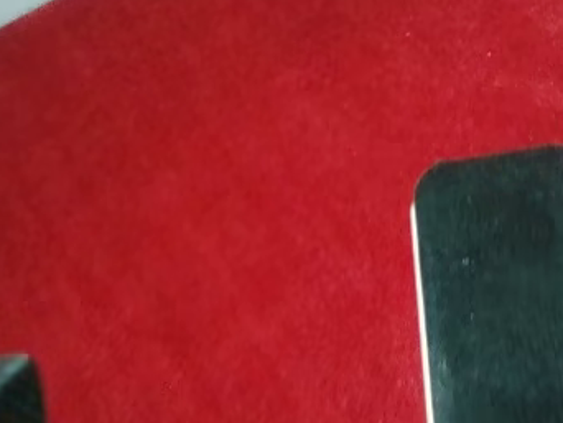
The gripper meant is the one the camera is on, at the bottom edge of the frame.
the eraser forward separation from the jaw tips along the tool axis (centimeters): 15
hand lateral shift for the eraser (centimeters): 4 to the right
